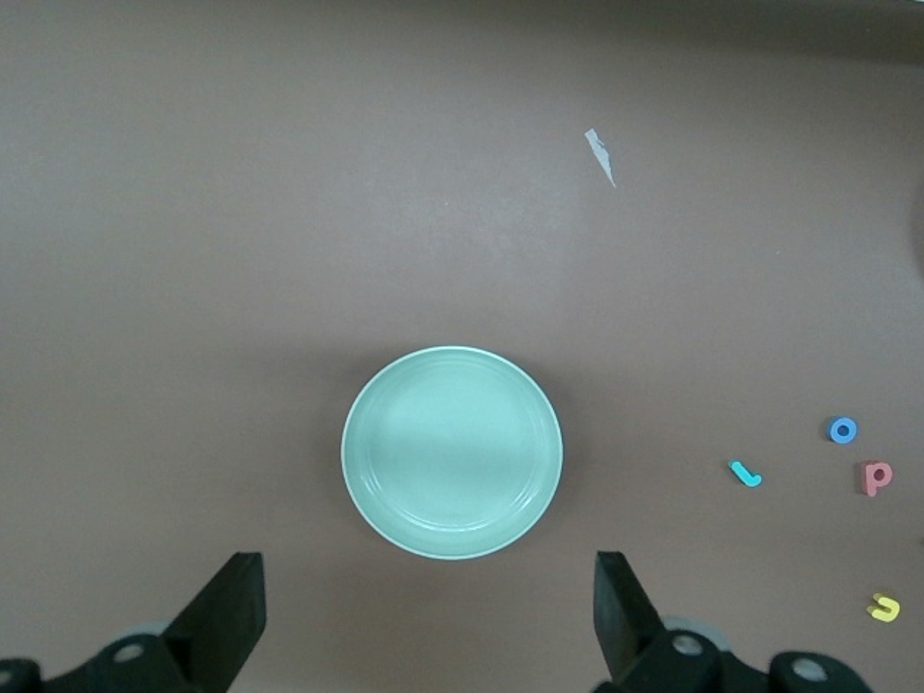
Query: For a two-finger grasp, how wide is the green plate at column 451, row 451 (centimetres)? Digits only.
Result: 19.7
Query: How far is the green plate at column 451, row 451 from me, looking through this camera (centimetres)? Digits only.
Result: 52.3
